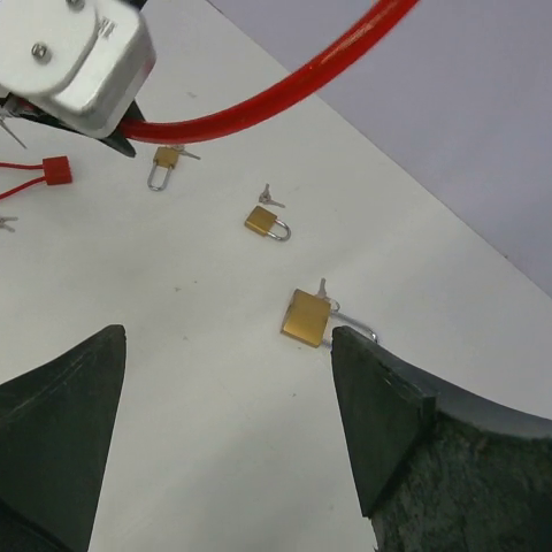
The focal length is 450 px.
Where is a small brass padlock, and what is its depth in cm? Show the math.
Location: (261, 221)
Endpoints: (250, 215), (289, 236)
Size in pixels = √((289 - 250)² + (236 - 215)²) = 44 px
Real size ≈ 5.8 cm
Depth = focal length · real size / size in pixels = 450 · 5.8 / 44 = 59.3 cm
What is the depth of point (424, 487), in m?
0.078
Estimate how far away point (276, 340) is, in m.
0.501
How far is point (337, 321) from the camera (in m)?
0.530
